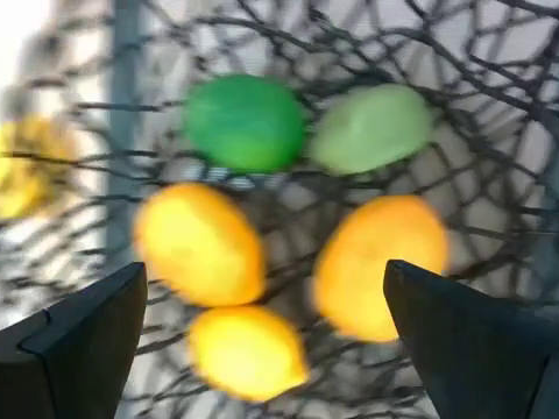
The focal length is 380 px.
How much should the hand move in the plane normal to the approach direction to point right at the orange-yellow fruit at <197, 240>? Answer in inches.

left by 1.1, down by 0.9

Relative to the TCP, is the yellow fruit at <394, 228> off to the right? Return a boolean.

true

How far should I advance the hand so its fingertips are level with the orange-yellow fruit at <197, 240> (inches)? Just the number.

3.1

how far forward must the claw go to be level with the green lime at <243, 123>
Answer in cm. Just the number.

9.4

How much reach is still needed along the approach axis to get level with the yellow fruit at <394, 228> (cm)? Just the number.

6.9

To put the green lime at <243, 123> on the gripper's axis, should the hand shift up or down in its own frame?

up

